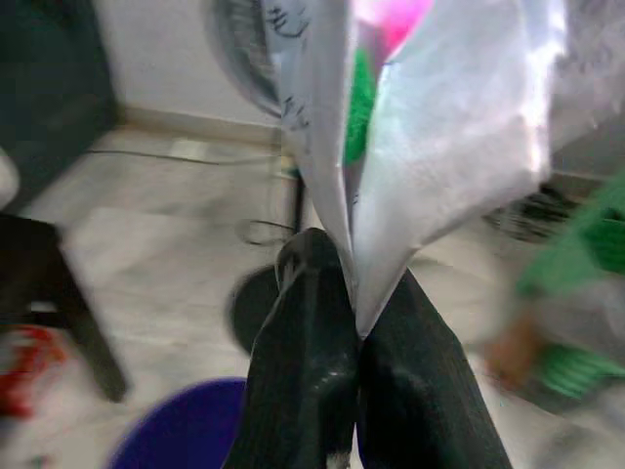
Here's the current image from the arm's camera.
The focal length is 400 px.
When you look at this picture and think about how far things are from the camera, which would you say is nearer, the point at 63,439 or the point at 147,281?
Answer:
point at 63,439
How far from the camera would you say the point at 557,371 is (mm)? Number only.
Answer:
828
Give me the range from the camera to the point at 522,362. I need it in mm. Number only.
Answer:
836
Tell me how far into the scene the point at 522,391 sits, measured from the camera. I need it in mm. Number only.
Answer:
847
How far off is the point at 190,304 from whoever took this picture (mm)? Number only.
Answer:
913
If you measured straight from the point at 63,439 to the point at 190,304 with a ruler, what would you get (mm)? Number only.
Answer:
332
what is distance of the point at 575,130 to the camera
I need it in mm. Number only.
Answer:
68
